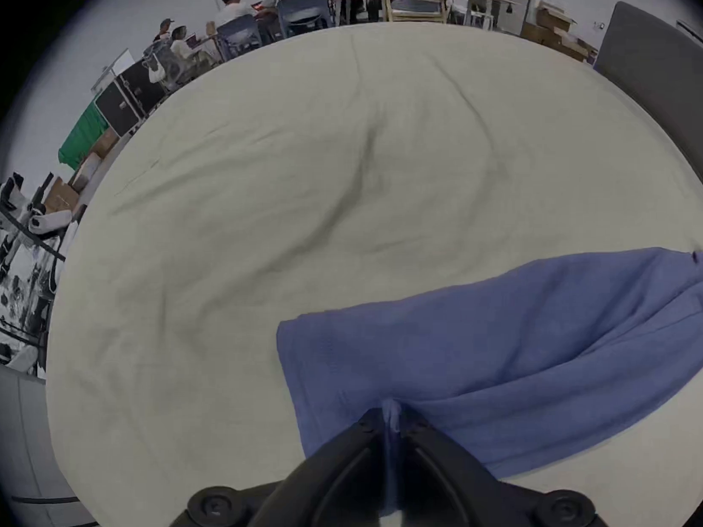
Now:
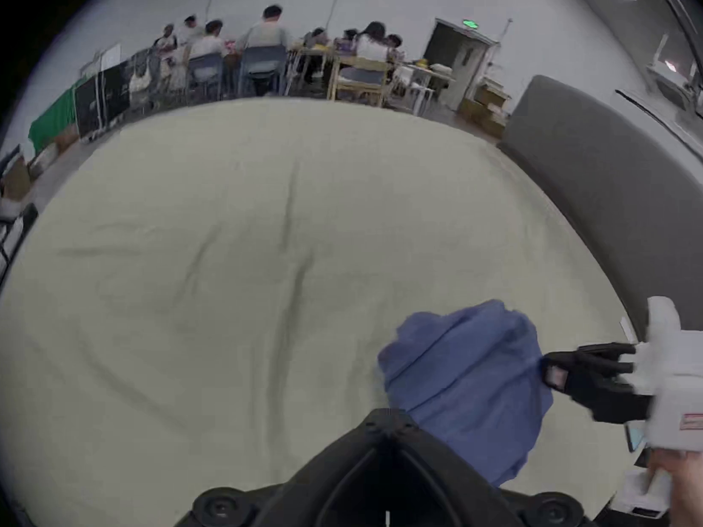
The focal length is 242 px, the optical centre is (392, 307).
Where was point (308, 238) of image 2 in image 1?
[510, 136]
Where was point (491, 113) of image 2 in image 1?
[560, 37]
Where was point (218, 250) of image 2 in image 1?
[395, 143]
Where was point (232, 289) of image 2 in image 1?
[446, 187]
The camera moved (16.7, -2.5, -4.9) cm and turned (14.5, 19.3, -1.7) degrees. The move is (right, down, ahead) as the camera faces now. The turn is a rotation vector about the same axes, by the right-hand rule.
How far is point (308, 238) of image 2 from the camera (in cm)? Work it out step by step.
In image 1: (510, 136)
Lens distortion: too large to triangulate
Estimated depth ≈ 31.2 cm
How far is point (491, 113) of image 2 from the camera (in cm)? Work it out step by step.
In image 1: (560, 37)
Lens distortion: too large to triangulate
Estimated depth ≈ 357.6 cm
